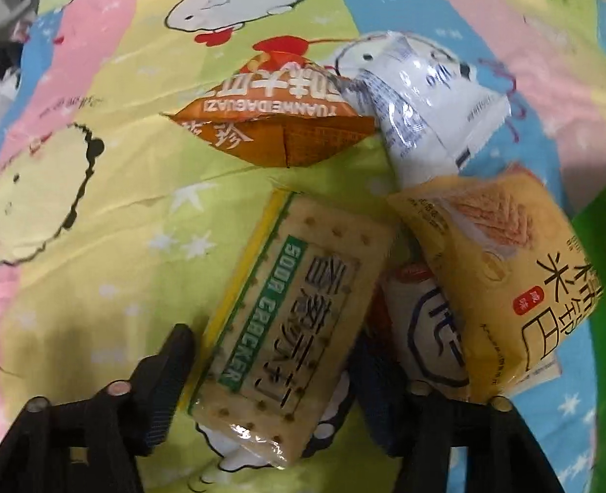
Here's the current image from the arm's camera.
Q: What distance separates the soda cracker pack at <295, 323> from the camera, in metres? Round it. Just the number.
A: 0.10
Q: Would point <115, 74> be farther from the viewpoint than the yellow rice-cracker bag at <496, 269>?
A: yes
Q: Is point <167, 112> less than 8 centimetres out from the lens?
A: no
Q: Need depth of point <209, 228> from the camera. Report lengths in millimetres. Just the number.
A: 139
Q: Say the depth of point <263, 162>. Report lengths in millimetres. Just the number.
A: 133
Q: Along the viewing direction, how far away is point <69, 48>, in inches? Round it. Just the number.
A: 9
